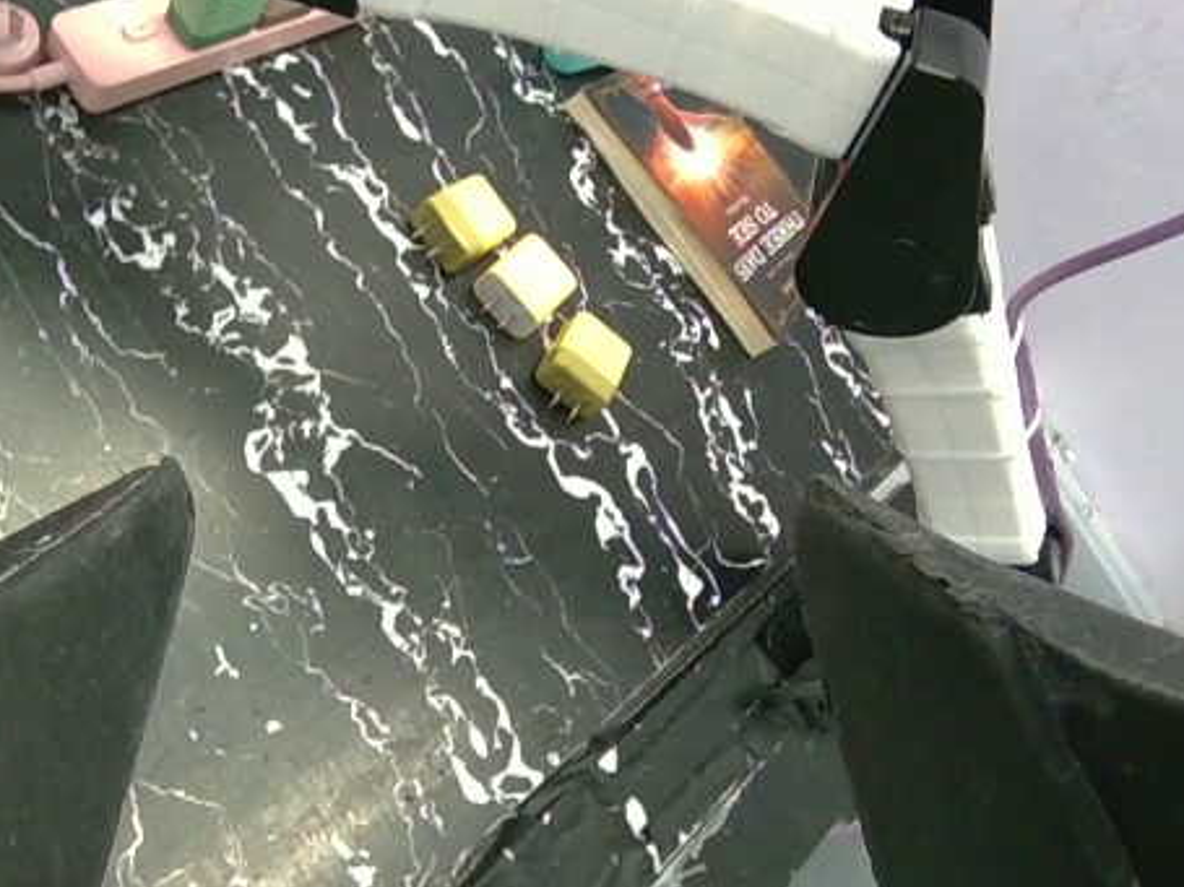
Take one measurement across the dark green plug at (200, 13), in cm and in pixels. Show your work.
Real size ≈ 4.6 cm
Edge pixels: (167, 13), (261, 13)
Size in pixels = 261 − 167 = 94 px
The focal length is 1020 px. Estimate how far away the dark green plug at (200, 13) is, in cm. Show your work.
Distance from the camera = focal length × real size / size in pixels = 1020 × 4.6 / 94 = 49.9 cm
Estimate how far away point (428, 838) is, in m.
0.452
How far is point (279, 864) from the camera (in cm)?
41.8
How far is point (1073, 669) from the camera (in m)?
0.076
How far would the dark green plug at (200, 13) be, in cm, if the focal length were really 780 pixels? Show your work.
Distance from the camera = focal length × real size / size in pixels = 780 × 4.6 / 94 = 38.2 cm
